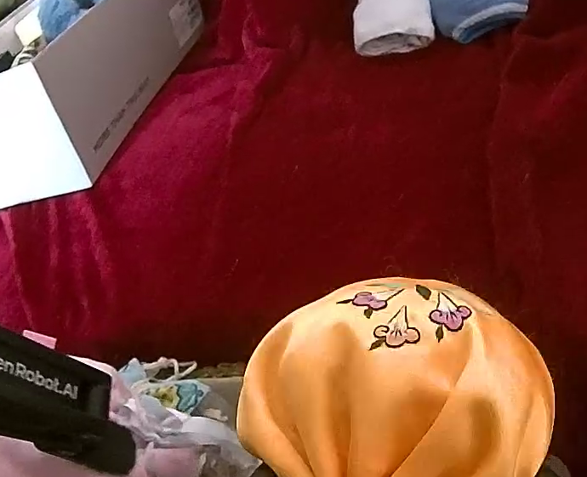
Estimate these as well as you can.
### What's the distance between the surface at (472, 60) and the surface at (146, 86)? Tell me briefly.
About 0.293m, straight-line.

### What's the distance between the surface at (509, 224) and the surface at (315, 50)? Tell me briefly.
About 0.305m, straight-line.

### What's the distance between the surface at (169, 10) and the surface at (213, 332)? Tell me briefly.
About 0.400m, straight-line.

